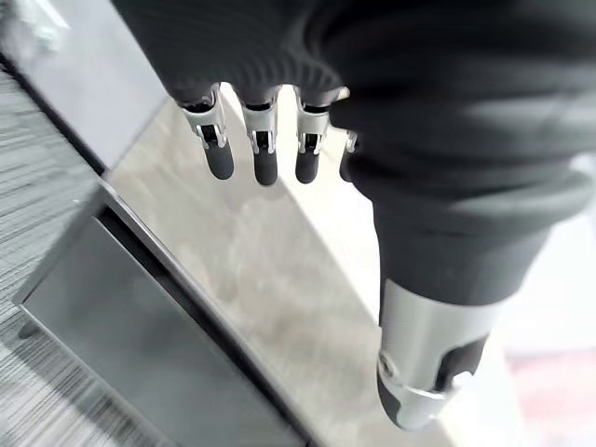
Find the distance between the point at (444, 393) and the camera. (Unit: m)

0.086 m.

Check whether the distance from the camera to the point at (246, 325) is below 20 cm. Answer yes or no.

No.

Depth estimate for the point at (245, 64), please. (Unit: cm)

6.5 cm.

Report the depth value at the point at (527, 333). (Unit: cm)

76.0 cm.

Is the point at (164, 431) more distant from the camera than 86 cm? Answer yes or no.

No.

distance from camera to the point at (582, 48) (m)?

0.038 m.

